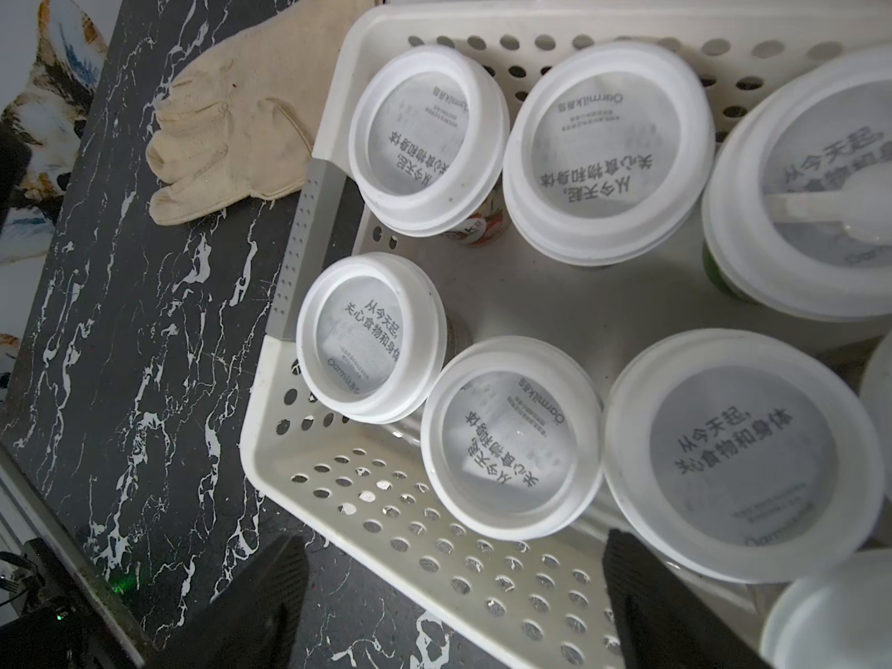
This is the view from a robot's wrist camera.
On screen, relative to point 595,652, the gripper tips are higher.
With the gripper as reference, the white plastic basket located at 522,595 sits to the right.
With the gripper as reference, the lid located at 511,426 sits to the right.
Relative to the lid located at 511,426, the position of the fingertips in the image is lower.
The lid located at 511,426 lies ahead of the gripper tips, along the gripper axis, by 5.1 cm.
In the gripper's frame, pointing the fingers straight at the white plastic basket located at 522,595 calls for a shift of 2.7 cm to the right and 7.1 cm down.
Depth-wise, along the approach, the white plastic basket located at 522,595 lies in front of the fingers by 3.3 cm.
